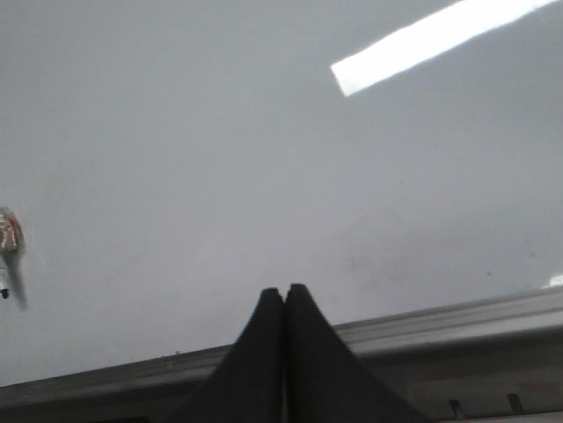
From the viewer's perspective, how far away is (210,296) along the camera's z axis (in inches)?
11.67

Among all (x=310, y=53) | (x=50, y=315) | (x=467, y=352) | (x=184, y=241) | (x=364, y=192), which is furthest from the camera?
(x=50, y=315)

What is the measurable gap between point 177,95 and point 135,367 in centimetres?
20.5

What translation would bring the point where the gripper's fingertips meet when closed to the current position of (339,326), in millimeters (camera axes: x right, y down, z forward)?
(31, 41, 135)

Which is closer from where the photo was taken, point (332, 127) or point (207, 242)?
point (332, 127)

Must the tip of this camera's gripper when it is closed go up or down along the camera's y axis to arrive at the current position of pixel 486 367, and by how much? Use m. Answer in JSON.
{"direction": "down", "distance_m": 0.045}

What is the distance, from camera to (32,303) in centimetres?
38.4

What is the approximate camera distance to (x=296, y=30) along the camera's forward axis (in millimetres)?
289

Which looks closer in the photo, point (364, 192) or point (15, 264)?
point (364, 192)

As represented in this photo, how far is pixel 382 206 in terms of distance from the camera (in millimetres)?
248

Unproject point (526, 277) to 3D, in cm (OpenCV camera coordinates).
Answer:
(11.7, 3.6, 21.1)

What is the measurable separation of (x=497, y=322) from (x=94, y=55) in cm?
37.6

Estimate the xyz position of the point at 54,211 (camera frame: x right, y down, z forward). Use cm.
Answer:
(-20.5, 0.9, 38.6)

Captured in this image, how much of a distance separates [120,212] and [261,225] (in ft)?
0.438

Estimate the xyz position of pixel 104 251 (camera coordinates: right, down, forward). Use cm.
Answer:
(-14.6, 4.0, 35.0)

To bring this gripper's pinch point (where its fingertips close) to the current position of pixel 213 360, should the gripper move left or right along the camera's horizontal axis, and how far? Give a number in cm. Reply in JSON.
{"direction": "left", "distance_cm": 4.8}

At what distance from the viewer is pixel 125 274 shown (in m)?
0.336

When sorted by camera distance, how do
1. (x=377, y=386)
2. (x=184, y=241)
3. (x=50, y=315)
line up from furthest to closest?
(x=50, y=315) > (x=184, y=241) > (x=377, y=386)

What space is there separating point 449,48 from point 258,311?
20.5 cm

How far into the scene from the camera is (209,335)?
29.3cm

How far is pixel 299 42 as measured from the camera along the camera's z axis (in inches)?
11.31

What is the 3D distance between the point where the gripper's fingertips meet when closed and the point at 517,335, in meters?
0.135

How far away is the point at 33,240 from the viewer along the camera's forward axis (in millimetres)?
395

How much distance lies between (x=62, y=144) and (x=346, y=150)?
273 millimetres

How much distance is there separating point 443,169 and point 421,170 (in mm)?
11

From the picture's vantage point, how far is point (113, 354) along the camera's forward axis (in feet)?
1.087

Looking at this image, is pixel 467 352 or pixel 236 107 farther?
pixel 236 107
